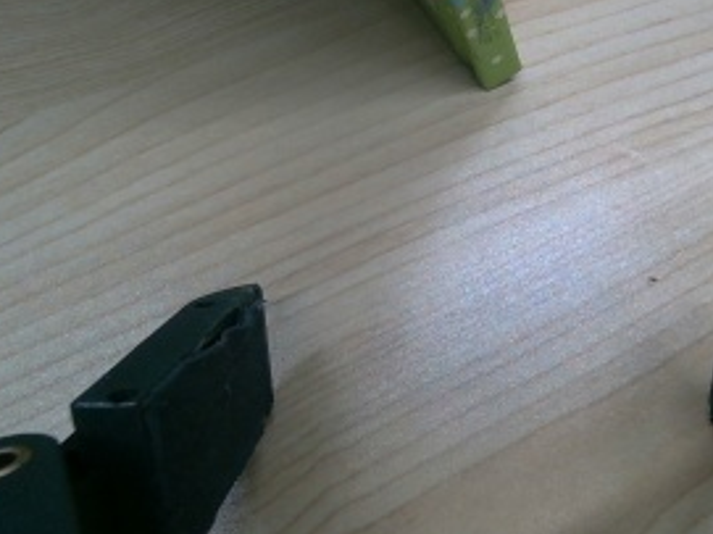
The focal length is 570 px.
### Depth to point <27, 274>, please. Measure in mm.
Point <27, 274> sits about 126 mm away.

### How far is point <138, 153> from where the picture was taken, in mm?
Looks like 140 mm.

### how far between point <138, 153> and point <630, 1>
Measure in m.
Best guess: 0.133 m.

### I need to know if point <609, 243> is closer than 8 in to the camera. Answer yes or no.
Yes

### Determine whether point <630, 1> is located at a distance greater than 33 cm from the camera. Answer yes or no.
No

